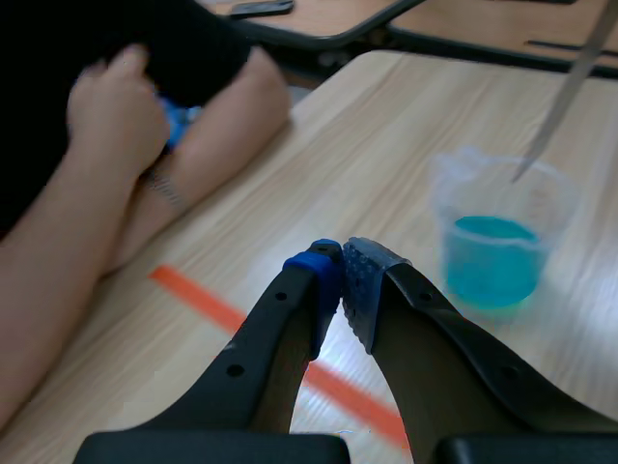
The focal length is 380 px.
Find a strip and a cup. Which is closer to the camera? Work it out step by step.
Strip: at (384, 420), depth ≈ 25.8 cm
Cup: at (503, 226), depth ≈ 31.1 cm
Compare the depths: 25.8 < 31.1
Closer to the camera: strip
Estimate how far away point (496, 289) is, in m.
0.28
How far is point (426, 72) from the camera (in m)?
0.59
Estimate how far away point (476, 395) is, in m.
0.06
